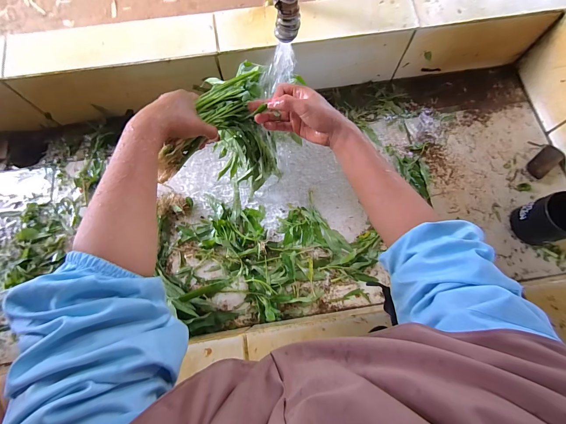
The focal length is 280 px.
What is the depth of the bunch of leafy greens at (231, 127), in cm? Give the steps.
Opposite edges: (252, 64), (252, 192)
Physical span ≈ 22.3 cm
Apparent span = 192 - 64 = 128 px
Distance from the camera = focal length · physical span / apparent span = 280 · 22.3 / 128 = 48.8 cm
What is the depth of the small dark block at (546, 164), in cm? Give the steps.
Opposite edges: (529, 174), (559, 149)
Physical span ≈ 8.7 cm
Apparent span = √((559 - 529)² + (174 - 149)²) = 39 px
Distance from the camera = focal length · physical span / apparent span = 280 · 8.7 / 39 = 62.5 cm
